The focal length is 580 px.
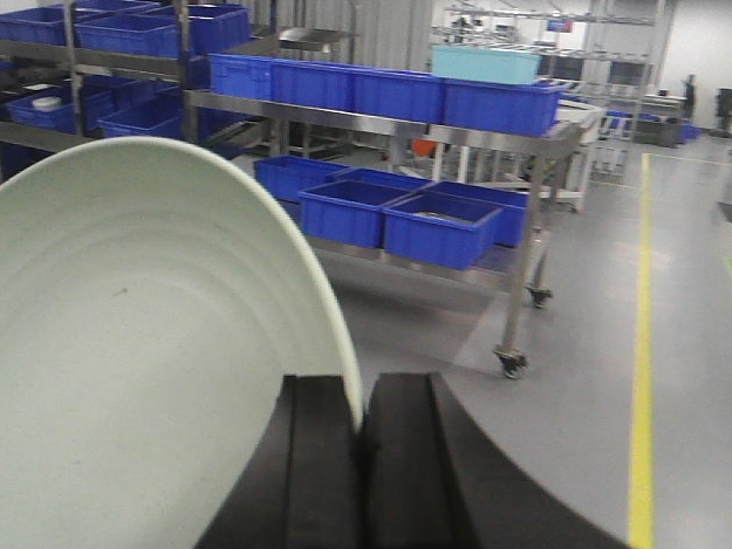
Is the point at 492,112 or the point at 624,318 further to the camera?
the point at 624,318

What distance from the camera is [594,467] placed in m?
1.708

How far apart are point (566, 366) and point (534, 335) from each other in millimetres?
243

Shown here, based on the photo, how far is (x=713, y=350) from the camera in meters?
2.417

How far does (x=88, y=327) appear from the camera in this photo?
189 millimetres

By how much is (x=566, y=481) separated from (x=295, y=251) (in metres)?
1.699

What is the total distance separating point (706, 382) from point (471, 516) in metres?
2.496

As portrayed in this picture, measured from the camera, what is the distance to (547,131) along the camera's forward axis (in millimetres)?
1978

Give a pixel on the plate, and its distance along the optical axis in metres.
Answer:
(142, 370), 0.182 metres

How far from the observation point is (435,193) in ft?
7.754

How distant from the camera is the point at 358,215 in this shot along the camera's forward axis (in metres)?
2.221

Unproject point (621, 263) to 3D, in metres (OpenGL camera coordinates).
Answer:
(1.429, 0.060, -3.274)

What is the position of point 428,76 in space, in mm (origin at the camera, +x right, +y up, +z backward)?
(219, 702, -2036)

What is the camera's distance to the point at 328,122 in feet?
7.190

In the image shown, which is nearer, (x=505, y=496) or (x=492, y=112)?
(x=505, y=496)

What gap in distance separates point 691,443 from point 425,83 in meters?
1.487

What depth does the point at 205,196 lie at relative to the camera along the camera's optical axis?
0.167 meters

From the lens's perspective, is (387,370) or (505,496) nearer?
(505,496)
